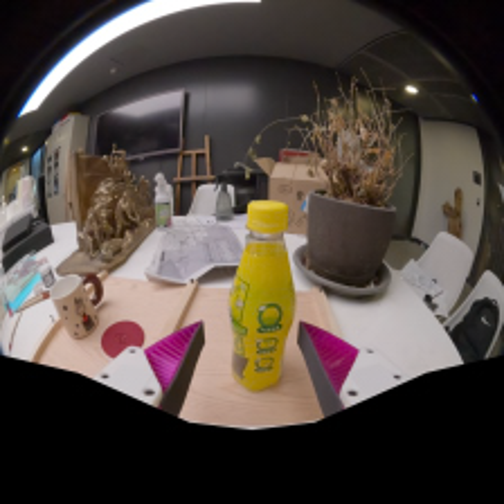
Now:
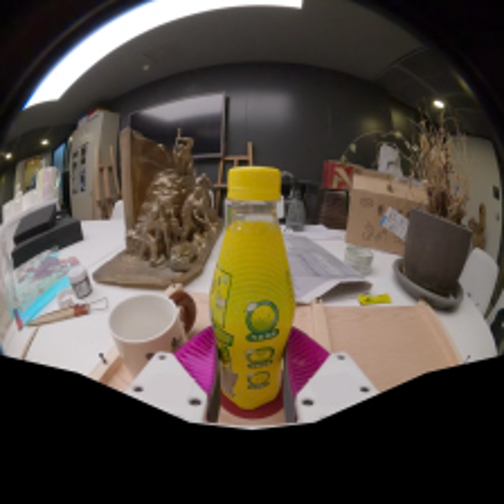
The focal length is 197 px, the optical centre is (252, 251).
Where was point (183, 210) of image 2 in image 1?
[115, 212]
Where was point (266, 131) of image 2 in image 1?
[223, 124]
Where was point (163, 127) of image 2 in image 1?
[126, 126]
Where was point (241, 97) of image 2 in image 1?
[202, 92]
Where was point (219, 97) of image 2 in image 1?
[179, 94]
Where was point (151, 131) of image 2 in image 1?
[117, 131]
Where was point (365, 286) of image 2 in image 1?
hidden
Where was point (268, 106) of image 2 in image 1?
[226, 99]
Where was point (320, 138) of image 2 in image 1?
[277, 127]
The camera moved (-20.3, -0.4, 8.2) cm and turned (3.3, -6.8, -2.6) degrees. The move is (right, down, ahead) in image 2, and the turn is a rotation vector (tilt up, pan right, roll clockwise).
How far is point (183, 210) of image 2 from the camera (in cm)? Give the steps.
Same point in image 1: (115, 212)
Lens distortion: too large to triangulate
Estimated depth: about 53.8 cm
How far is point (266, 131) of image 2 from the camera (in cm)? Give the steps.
Same point in image 1: (223, 124)
Lens distortion: too large to triangulate
Estimated depth: about 207.0 cm
